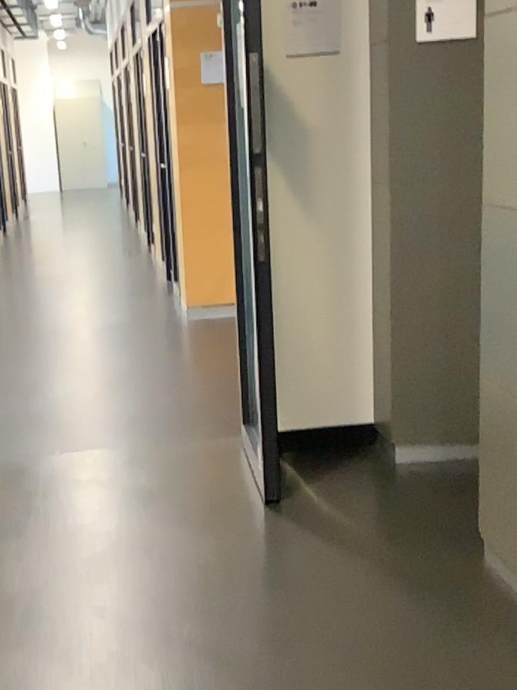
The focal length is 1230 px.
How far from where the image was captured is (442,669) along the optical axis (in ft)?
10.3

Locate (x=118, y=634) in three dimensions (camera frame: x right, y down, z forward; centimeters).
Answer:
(-39, 82, 341)

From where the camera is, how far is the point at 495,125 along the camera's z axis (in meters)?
3.45

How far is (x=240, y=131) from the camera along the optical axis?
4.26 meters

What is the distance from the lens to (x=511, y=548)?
3579 mm

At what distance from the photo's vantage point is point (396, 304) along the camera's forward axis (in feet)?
16.1

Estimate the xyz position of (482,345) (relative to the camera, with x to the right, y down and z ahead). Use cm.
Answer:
(67, 1, 378)

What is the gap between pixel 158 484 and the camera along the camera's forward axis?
4.76 m

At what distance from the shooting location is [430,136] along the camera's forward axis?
4733 mm

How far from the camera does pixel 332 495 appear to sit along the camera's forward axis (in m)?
4.56

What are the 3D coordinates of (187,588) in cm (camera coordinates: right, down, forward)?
(-21, 75, 374)

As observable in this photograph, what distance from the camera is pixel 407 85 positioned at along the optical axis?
4.79 metres
